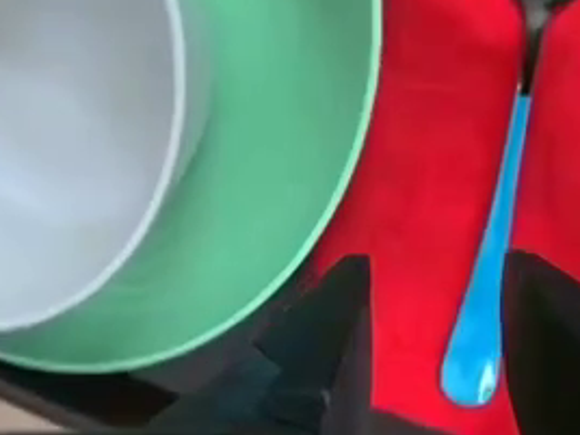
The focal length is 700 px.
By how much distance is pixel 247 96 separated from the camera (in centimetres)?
26.6

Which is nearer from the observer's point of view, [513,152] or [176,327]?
[513,152]

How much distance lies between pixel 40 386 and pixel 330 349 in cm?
27.0

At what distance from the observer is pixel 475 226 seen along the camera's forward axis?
244 millimetres

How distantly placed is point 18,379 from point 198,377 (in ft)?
0.255

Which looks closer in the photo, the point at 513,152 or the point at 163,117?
the point at 513,152

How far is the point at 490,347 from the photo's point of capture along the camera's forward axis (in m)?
0.245

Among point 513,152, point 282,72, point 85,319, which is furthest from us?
point 85,319

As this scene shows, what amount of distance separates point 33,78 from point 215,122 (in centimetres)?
8.2

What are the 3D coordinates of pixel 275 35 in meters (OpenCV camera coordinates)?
(-0.005, -0.068, 0.259)

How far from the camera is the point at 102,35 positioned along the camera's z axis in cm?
27.8

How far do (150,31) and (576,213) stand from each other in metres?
0.167

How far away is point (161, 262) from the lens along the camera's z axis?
28.9cm

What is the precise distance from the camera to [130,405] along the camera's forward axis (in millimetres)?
307

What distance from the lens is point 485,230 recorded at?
0.242 metres

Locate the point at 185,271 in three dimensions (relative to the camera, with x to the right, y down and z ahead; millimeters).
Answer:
(-40, 20, 282)

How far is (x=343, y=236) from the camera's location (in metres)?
0.262

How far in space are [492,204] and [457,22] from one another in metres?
0.064

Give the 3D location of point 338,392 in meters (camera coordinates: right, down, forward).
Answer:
(0.005, 0.016, 0.068)

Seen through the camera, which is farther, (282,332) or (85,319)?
(85,319)

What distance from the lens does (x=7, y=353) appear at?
0.283 meters

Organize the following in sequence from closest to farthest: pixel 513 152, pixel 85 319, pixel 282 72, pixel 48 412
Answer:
1. pixel 513 152
2. pixel 282 72
3. pixel 85 319
4. pixel 48 412

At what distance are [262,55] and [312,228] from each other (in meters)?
0.073
